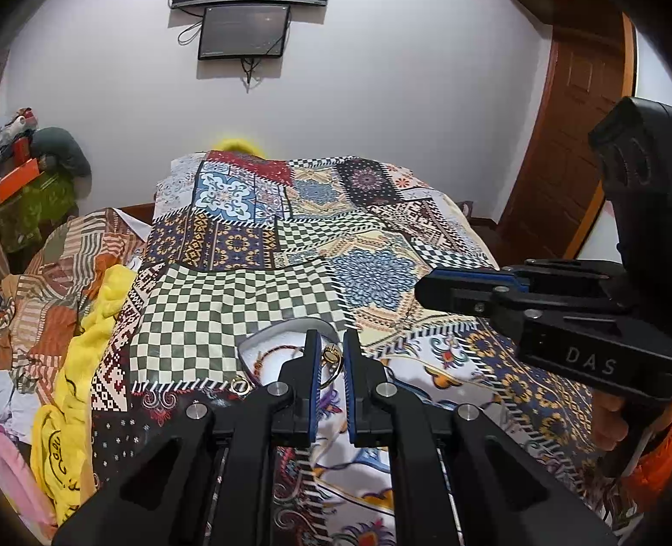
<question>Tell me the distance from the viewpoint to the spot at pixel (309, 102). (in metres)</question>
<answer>Depth: 1.115 m.</answer>
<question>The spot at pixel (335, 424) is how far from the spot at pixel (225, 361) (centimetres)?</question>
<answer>My estimate is 13.0 cm.</answer>
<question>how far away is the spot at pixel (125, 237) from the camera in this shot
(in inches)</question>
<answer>About 25.3 in.</answer>
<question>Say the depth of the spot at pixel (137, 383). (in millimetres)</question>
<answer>Roughly 202 mm from the viewpoint.</answer>
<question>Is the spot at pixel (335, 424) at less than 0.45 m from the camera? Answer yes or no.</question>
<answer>yes</answer>
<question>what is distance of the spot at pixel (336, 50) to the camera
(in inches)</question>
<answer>37.4 in or so.</answer>
